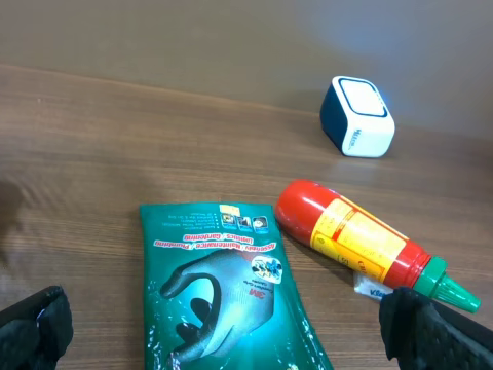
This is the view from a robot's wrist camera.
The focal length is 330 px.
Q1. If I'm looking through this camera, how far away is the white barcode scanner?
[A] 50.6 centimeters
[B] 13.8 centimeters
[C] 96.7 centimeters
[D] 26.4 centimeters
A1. A

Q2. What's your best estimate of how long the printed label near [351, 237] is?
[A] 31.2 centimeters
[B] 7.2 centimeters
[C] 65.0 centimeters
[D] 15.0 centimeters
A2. B

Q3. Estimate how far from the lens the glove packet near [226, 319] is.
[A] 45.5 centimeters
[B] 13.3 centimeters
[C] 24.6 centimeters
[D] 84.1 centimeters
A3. C

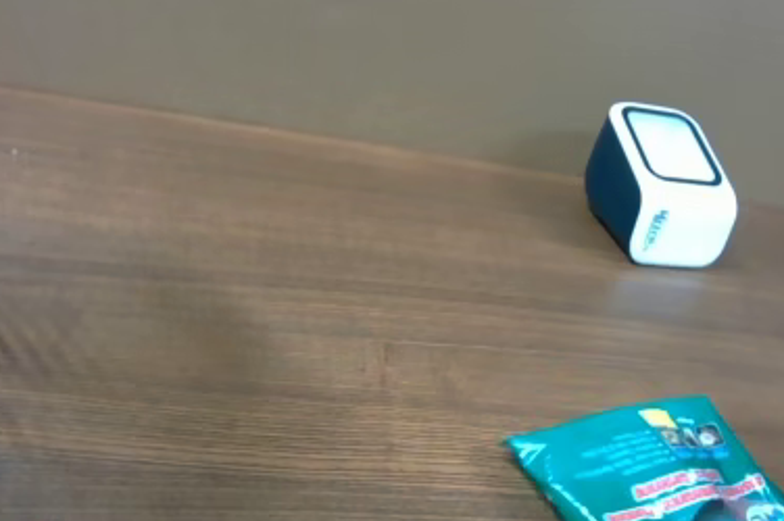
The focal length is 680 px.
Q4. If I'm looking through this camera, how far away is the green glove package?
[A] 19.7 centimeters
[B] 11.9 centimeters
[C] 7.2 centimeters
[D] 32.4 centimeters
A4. D

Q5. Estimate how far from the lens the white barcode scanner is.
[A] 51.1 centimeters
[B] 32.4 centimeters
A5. A

